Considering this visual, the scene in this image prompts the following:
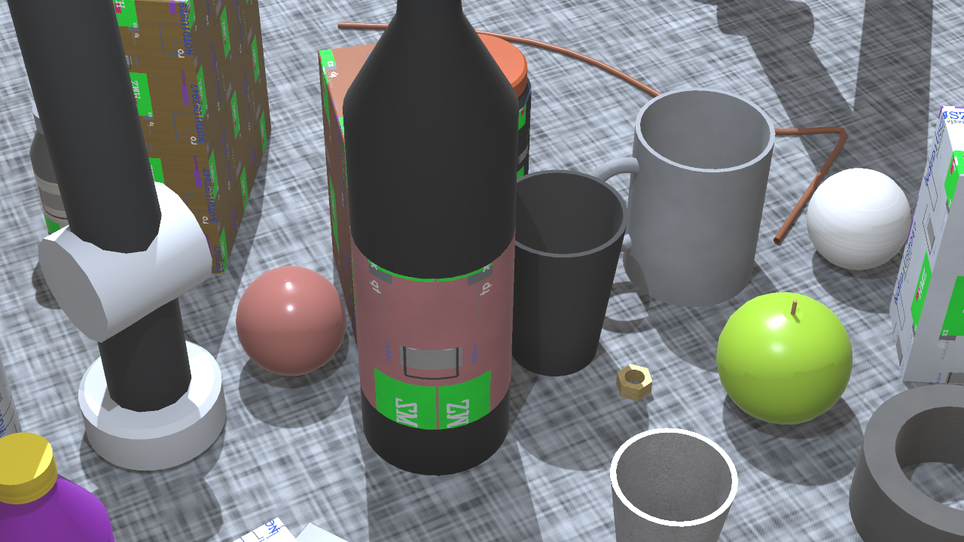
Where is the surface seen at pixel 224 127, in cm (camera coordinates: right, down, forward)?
(-16.5, -9.2, 99.6)

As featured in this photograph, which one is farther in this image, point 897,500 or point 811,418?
point 811,418

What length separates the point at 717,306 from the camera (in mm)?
1008

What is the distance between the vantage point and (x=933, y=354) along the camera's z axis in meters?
0.94

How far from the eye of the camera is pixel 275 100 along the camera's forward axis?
1.17 meters

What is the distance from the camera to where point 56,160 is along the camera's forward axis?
30.73 inches

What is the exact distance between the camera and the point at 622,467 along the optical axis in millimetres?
816

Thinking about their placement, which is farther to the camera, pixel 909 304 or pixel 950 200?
pixel 909 304

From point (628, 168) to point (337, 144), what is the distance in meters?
0.18

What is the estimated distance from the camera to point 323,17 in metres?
1.25

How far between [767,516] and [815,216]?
223 millimetres

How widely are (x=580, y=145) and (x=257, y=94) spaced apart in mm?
235

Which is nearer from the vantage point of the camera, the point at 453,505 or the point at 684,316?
the point at 453,505

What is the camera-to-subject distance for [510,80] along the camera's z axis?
1.00 meters

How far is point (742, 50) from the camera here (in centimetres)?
122.3

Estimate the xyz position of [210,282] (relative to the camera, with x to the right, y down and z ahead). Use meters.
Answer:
(-0.178, 0.008, 1.021)

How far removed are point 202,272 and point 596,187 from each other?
0.24m
